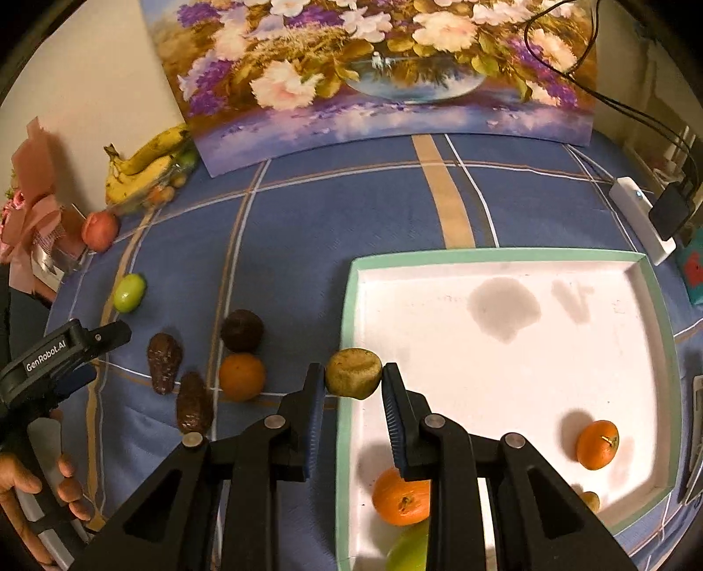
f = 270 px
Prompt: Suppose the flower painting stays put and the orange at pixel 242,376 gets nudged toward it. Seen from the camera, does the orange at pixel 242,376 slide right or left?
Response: right

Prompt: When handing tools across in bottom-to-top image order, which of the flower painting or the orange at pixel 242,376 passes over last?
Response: the flower painting

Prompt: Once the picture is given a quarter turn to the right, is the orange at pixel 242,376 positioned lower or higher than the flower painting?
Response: higher

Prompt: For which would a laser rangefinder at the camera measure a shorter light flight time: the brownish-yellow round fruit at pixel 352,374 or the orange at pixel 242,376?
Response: the brownish-yellow round fruit

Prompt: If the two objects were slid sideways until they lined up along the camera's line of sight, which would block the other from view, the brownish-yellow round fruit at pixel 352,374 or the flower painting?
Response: the brownish-yellow round fruit

